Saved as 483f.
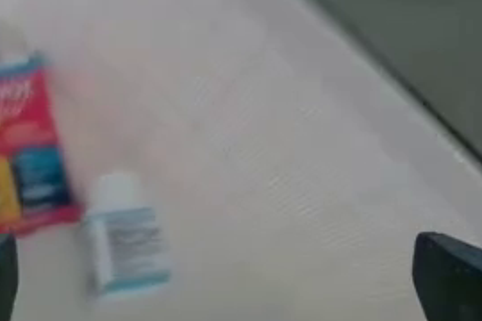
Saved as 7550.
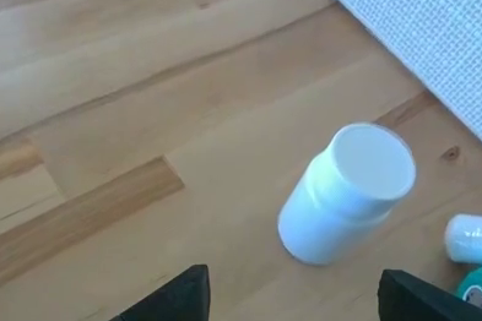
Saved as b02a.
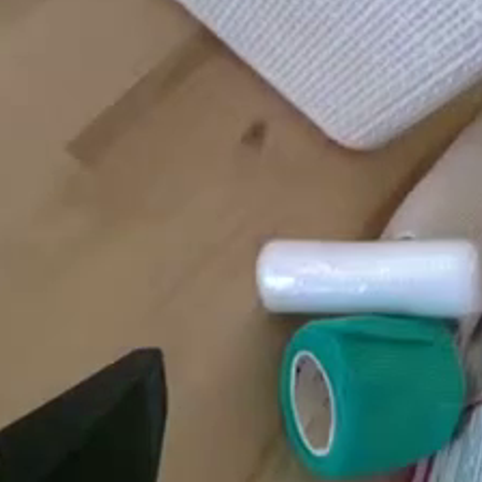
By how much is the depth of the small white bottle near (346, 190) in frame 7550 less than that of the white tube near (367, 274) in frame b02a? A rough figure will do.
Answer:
88 mm
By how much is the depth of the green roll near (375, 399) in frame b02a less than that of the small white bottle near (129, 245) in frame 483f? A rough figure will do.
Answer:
182 mm
